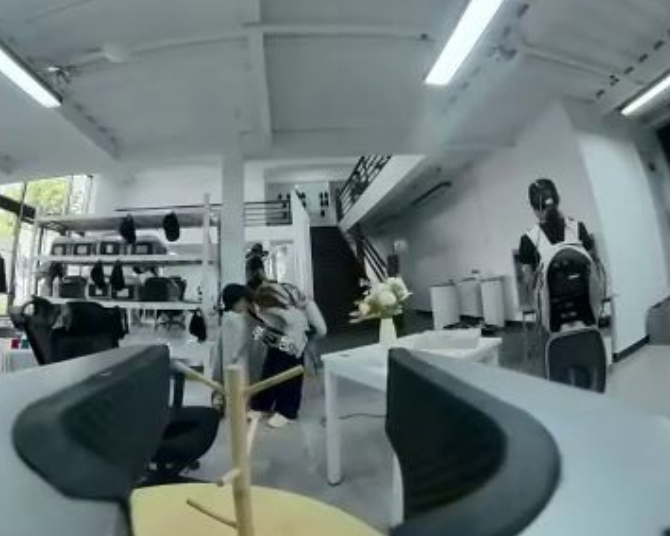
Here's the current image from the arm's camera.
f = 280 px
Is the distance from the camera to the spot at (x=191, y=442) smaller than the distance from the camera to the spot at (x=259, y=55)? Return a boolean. true
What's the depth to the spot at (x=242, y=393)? 1.0 feet
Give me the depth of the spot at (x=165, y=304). 7.3 feet
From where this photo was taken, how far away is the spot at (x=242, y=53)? 5.6 feet
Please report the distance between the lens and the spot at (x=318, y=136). 10.0 feet
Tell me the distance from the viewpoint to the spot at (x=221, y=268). 9.1 feet
